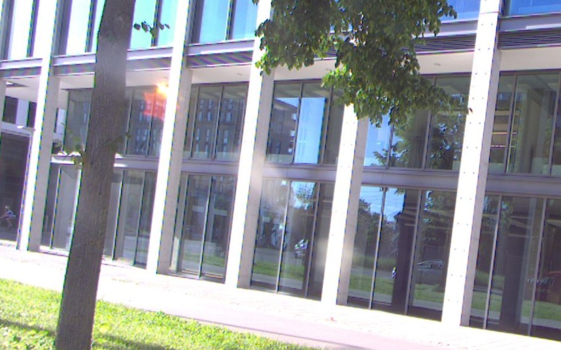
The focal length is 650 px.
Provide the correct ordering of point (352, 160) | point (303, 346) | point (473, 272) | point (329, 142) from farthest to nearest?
point (329, 142), point (352, 160), point (473, 272), point (303, 346)

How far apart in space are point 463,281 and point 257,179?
770 cm

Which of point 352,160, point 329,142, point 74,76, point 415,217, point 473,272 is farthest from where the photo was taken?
point 74,76

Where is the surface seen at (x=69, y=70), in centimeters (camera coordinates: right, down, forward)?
(-783, -371, 2767)

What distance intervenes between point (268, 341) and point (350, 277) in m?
7.62

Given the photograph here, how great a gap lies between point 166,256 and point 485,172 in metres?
11.7

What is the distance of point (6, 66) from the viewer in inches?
1211

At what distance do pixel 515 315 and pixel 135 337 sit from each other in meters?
12.0

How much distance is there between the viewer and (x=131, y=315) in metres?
11.7

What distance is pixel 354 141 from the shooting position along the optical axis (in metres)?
17.5

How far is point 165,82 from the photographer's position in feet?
84.2

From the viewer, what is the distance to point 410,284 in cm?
1787

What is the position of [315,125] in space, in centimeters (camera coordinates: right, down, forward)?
(124, -162, 2244)

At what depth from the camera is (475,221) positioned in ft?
48.9

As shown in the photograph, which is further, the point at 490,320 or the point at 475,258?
the point at 490,320

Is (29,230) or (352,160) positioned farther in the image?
(29,230)

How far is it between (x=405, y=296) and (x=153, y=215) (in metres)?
8.77

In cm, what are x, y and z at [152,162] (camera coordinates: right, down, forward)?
(-472, -37, 2626)

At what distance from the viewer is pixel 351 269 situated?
57.5 feet

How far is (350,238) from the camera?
57.3 feet

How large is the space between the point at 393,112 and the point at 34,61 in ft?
82.5

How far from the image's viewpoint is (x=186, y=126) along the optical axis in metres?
23.1

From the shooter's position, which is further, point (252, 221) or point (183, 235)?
point (183, 235)
